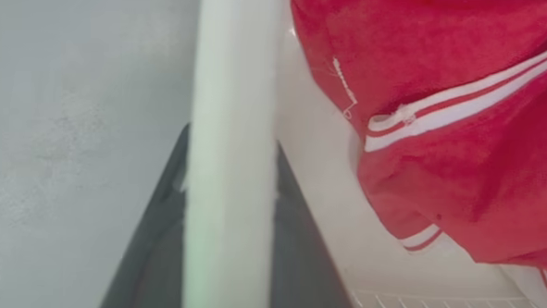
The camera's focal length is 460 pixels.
Pixel (x=470, y=104) or pixel (x=36, y=211): which one is farther away from the camera?

pixel (x=36, y=211)

How far is pixel (x=364, y=208) from me, looking through this camera in cm? Leave out the unit.

25.0

For this image, determine the depth of pixel (x=424, y=5). In cm, please. Leave out the unit.

19.4

Is pixel (x=338, y=227) less than 50 centimetres out from the lens?

yes

How far from the camera would you say pixel (x=448, y=12) is in cm? Leave out the unit.

19.0

What's the camera's distance to pixel (x=152, y=154) in cm? Leave out the unit.

24.1

Distance, pixel (x=364, y=208) to pixel (x=36, y=211) in cm? Leave out the unit.

17.9

